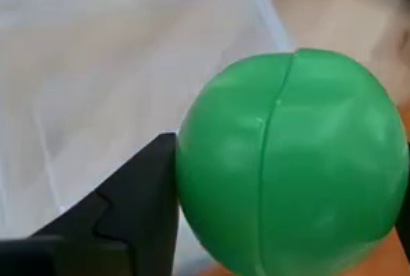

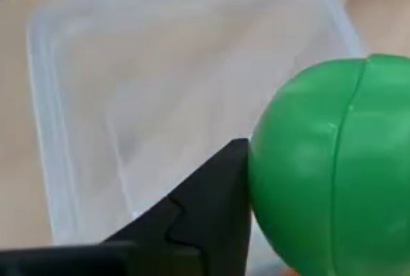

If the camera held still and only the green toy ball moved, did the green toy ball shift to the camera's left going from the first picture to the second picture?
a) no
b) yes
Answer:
a
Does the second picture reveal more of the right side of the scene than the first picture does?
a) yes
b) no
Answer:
b
